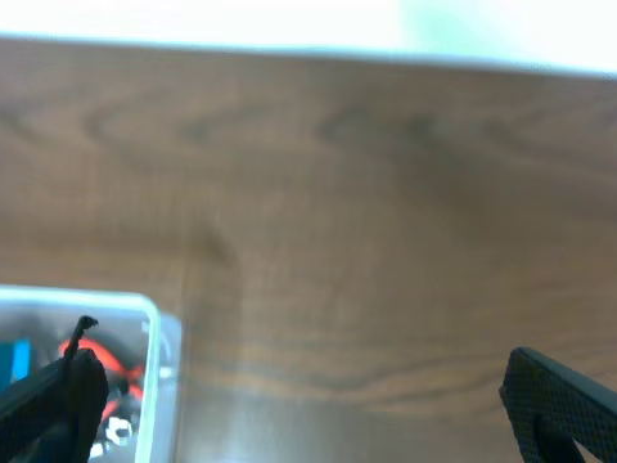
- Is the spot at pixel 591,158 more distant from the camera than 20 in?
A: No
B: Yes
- A
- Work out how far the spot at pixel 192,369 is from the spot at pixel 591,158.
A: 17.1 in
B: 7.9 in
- A
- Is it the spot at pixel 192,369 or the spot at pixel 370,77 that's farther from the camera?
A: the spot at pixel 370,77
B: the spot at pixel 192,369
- A
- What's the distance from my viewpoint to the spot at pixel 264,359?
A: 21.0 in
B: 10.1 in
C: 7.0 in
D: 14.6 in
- D
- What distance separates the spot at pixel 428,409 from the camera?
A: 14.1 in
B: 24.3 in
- A
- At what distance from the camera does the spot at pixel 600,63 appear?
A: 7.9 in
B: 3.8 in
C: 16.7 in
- C
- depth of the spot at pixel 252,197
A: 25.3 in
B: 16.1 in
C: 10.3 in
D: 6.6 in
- B
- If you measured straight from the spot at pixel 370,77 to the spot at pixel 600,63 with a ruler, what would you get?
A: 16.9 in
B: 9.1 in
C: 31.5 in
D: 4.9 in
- B
